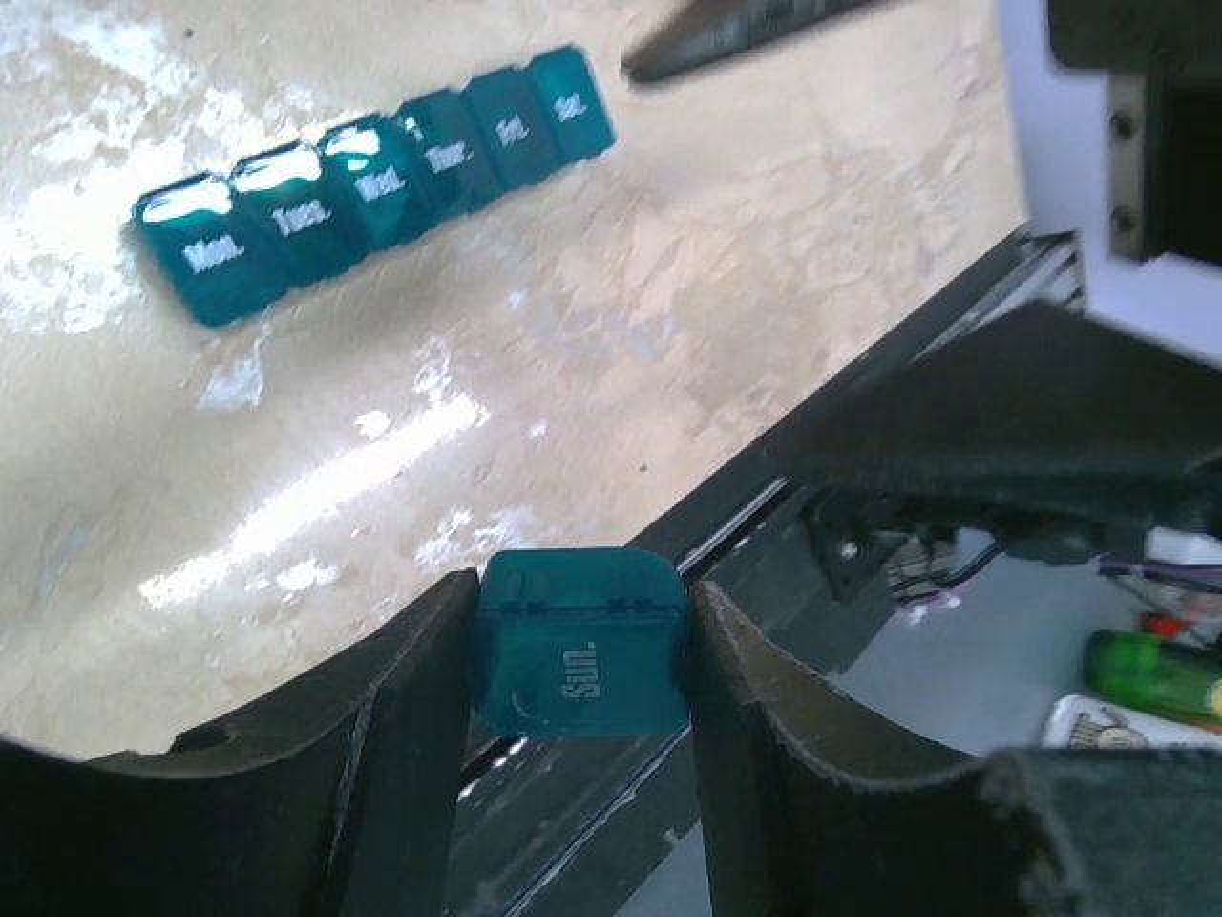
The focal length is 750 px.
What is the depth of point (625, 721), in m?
0.129
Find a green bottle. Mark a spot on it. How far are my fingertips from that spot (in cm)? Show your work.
Where the fingertips would meet: pixel (582, 587), depth ~ 14.8 cm
Green bottle: pixel (1148, 673), depth ~ 64.7 cm
Ahead = object depth - fingertip depth = 64.7 - 14.8 = 49.9 cm
Right of the fingertips ~ 47.0 cm
Down from the fingertips ~ 15.9 cm
Total distance = sqrt(ahead**2 + right**2 + down**2) = sqrt(49.9**2 + 47.0**2 + 15.9**2) = 70.4 cm
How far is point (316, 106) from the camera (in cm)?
24.8
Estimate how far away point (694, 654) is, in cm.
12.7
